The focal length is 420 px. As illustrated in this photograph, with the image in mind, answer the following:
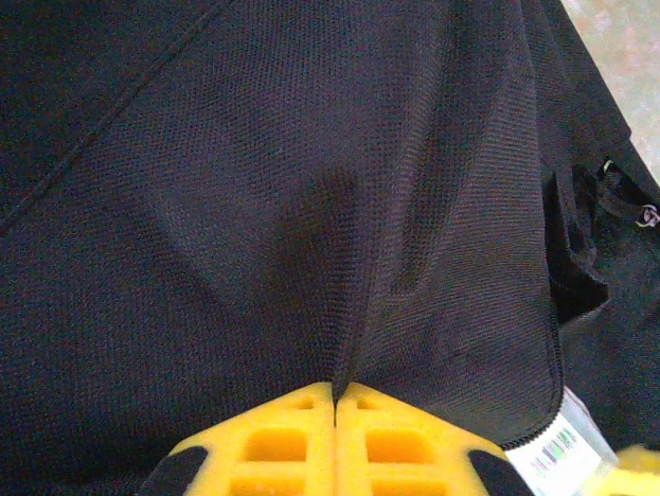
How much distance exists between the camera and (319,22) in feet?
0.33

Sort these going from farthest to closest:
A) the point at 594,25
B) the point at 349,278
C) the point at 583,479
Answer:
the point at 594,25 → the point at 583,479 → the point at 349,278

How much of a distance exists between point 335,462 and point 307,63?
0.08 metres

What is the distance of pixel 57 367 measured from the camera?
0.296ft

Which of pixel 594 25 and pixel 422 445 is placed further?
pixel 594 25

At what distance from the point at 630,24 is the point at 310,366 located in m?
0.40

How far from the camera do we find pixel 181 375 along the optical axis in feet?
0.31

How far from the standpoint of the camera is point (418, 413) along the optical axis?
7.5 centimetres

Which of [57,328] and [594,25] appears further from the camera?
[594,25]

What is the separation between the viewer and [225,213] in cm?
9.7

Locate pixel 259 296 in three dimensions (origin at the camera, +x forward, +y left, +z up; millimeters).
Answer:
(98, 17, -11)

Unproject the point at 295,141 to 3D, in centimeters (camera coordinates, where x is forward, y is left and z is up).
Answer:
(9.6, 0.8, 2.5)

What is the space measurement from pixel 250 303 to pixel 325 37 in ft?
0.22

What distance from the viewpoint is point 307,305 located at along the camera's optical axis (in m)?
0.10

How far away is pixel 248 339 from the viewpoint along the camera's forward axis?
0.10 metres

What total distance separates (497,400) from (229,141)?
102 millimetres

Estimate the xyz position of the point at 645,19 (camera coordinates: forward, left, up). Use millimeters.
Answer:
(344, -263, 190)

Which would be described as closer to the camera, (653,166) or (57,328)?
(57,328)

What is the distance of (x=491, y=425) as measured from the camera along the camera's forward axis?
11.7cm

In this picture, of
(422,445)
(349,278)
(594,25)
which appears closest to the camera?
(422,445)

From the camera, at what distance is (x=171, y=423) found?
0.307ft

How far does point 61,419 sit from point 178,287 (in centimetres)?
3.7
